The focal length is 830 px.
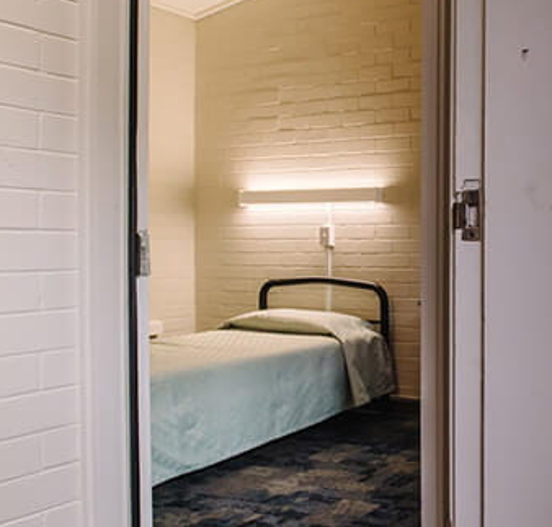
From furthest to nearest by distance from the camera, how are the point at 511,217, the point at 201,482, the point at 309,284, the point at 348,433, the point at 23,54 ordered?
the point at 309,284
the point at 348,433
the point at 201,482
the point at 23,54
the point at 511,217

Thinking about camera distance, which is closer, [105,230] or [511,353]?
[511,353]

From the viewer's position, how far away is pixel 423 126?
1.41 m

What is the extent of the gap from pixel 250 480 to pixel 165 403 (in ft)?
1.69

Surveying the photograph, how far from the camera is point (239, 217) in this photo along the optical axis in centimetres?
642

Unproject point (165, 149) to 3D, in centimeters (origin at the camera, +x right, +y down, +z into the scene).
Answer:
(-82, -87, 639)

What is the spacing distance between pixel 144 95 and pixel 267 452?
2634 millimetres

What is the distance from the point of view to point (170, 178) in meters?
6.45

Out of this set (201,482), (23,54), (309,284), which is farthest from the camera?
(309,284)

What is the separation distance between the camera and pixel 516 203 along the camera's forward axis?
112 cm

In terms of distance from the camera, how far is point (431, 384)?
54.0 inches

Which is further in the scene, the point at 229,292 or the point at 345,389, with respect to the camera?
the point at 229,292

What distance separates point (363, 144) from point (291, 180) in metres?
0.64

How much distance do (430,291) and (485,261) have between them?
0.73ft

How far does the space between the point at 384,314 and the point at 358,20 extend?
207 cm

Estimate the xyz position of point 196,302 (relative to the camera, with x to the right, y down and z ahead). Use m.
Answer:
(-0.61, 0.30, 6.64)

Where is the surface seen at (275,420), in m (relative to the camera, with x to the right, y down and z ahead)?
(0.00, 0.82, 4.43)

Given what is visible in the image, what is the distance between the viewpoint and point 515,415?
1.14 m

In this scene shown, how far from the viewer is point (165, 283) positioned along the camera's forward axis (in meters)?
6.35

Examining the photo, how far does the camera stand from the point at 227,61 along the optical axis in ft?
21.2

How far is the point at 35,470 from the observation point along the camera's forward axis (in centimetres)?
185

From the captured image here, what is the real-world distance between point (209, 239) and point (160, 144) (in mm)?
817

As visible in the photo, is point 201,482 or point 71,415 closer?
point 71,415
